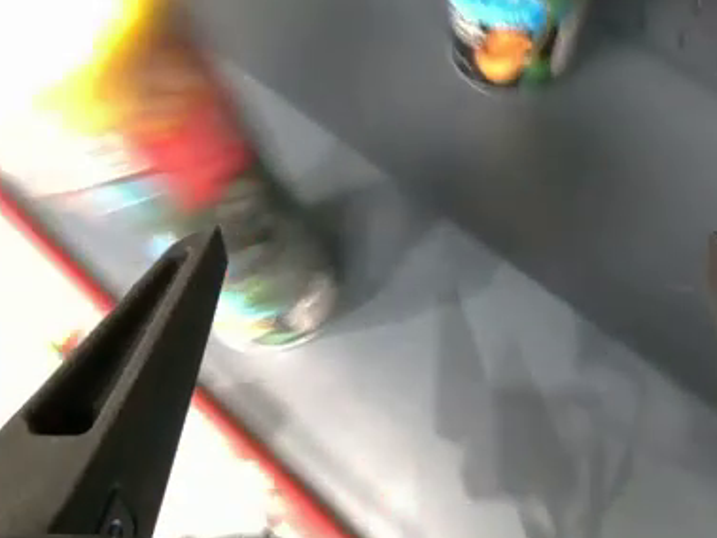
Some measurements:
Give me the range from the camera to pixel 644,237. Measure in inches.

12.4 inches

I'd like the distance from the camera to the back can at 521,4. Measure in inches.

11.5 inches

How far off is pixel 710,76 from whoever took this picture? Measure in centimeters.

33.1 centimeters

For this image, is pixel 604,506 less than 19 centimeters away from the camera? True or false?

false

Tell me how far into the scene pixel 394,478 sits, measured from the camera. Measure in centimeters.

29.3 centimeters

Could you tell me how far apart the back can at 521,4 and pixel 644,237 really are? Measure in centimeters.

13.6 centimeters

